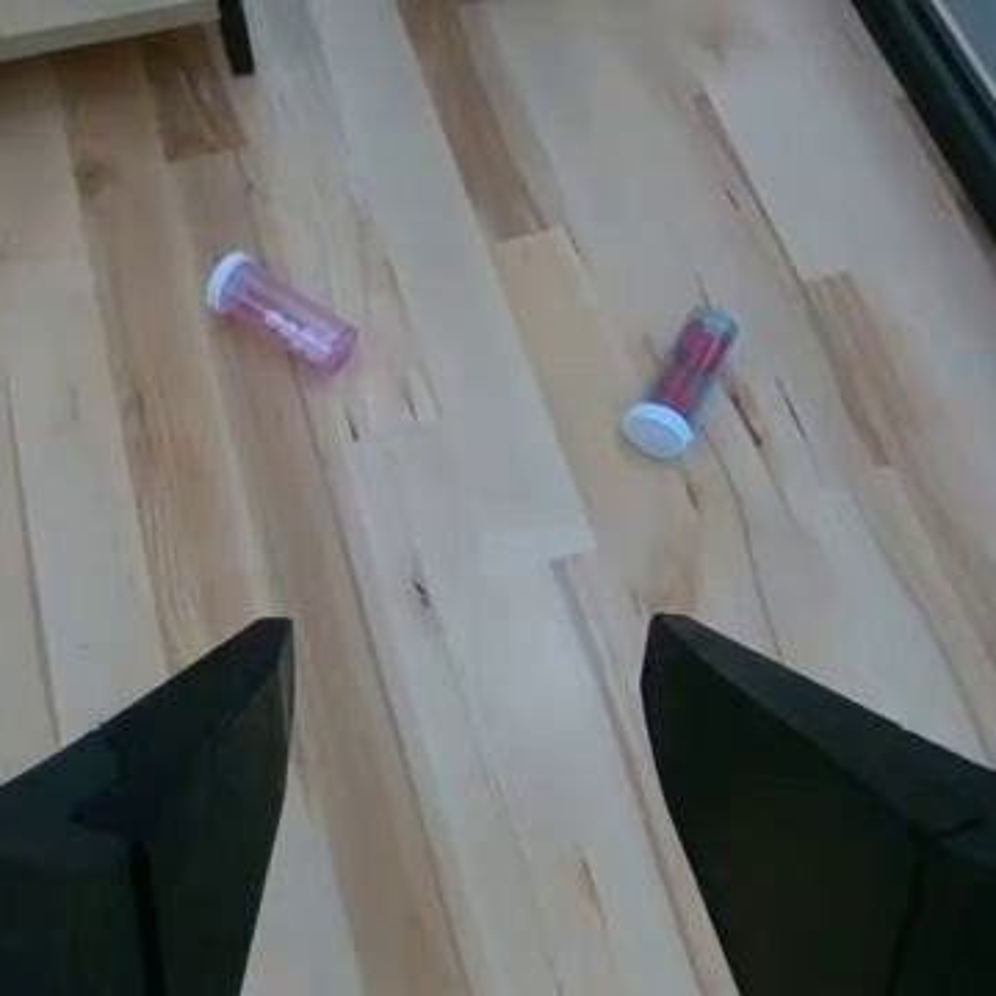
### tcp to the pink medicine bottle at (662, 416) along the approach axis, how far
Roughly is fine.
Roughly 24 centimeters

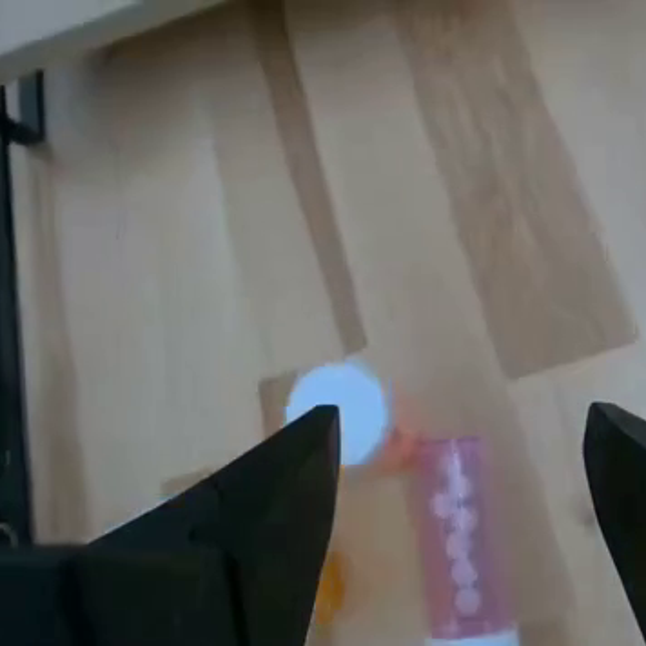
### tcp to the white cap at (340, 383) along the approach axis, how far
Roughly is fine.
Roughly 4 centimeters

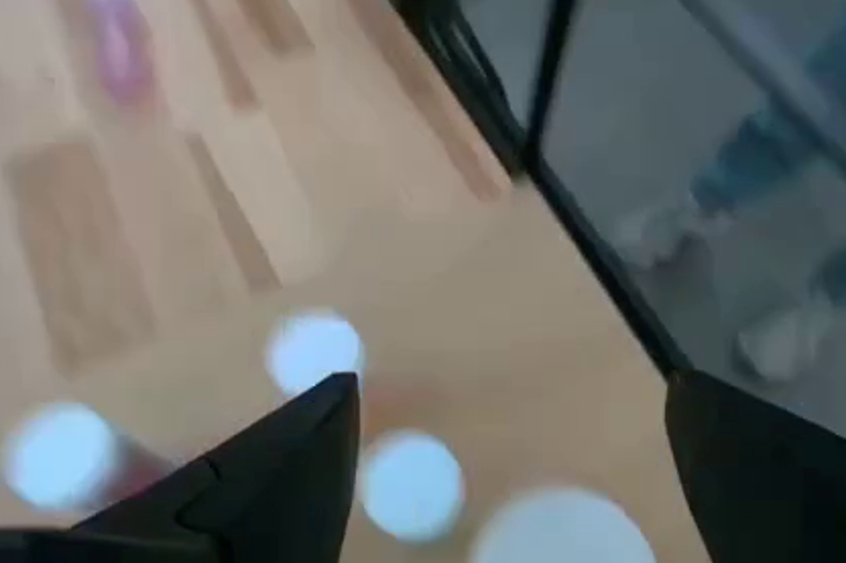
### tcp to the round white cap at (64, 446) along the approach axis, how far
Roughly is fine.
Roughly 5 centimeters

